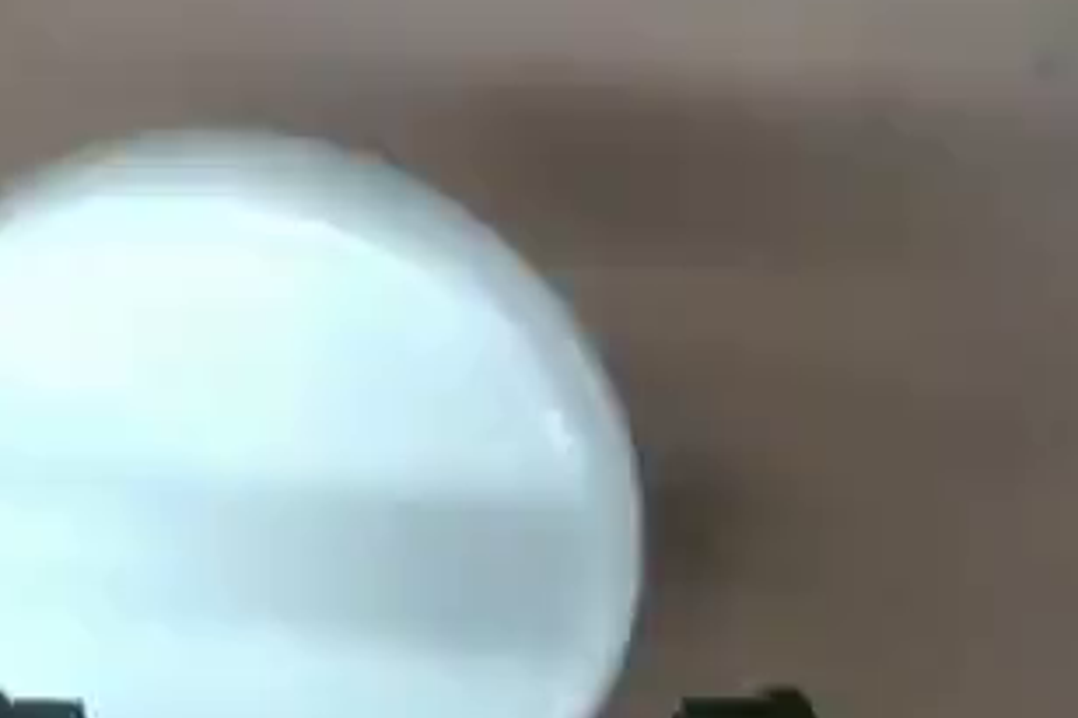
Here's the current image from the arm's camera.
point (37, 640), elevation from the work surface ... 3.5 centimetres
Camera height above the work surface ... 28.4 centimetres
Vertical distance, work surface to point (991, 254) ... 0.0 centimetres
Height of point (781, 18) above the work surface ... 0.0 centimetres
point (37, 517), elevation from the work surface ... 3.5 centimetres
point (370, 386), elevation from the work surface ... 3.4 centimetres
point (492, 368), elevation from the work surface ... 3.2 centimetres
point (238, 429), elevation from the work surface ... 3.5 centimetres
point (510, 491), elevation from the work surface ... 3.4 centimetres
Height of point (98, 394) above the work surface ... 3.5 centimetres
